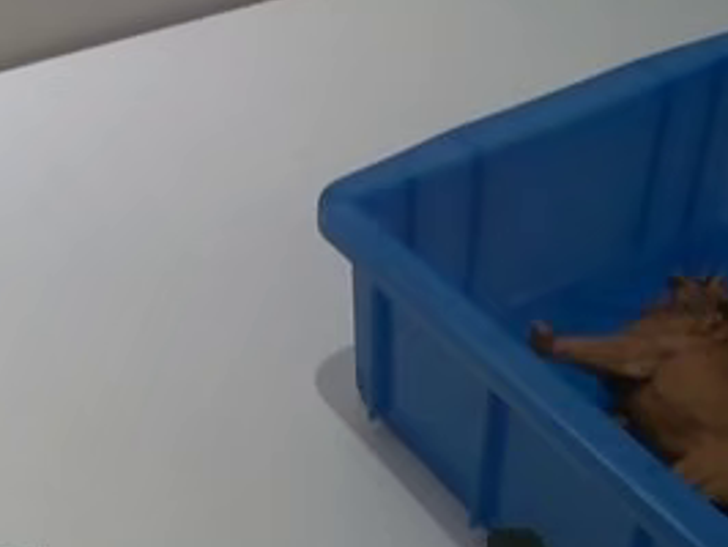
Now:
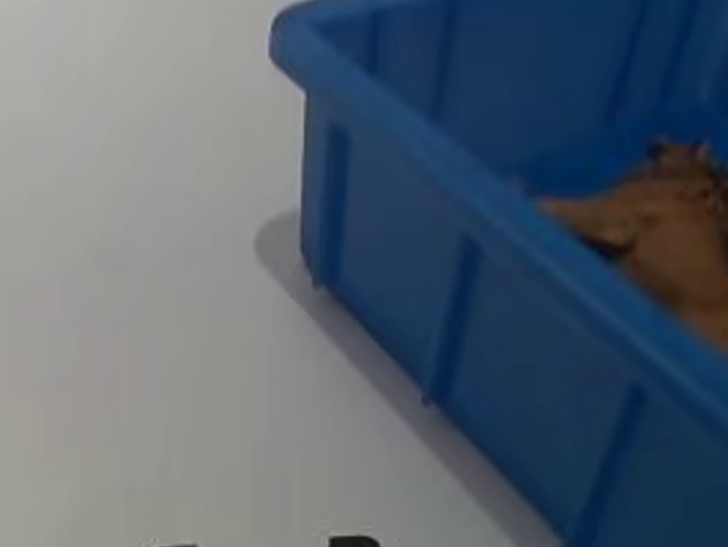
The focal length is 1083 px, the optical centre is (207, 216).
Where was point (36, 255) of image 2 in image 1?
[123, 399]
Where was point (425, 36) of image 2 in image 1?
[456, 197]
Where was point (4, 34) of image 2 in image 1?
[82, 187]
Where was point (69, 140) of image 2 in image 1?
[146, 288]
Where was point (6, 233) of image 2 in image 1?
[95, 380]
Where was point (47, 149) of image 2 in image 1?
[127, 297]
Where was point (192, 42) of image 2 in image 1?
[252, 186]
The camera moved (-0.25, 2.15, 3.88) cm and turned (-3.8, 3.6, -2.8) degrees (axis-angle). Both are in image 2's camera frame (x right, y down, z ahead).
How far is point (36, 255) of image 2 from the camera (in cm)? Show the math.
Match in image 1: (123, 399)
Lens distortion: small
Corrected for the turn = (123, 399) rotated by (3.8, -3.6, 2.8) degrees = (48, 321)
Disparity in y = 321 − 255 = 66 px
Pixels from centre = 321 − 216 = 105 px
Depth = (focal length × move down − pixels from centre × move ahead) / disparity = (1083 × 2.15 − 105 × 3.88) / 66 = (2328.45 − 407.4) / 66 = 1921.05 / 66 = 29.1 cm
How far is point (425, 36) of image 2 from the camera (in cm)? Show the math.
Match in image 1: (456, 197)
Lens distortion: small
Corrected for the turn = (456, 197) rotated by (3.8, -3.6, 2.8) degrees = (388, 136)
Disparity in y = 136 − 36 = 100 px
Pixels from centre = 136 − 216 = -80 px
Depth = (focal length × move down − pixels from centre × move ahead) / disparity = (1083 × 2.15 − (-80) × 3.88) / 100 = (2328.45 − (-310.4)) / 100 = 2638.85 / 100 = 26.4 cm
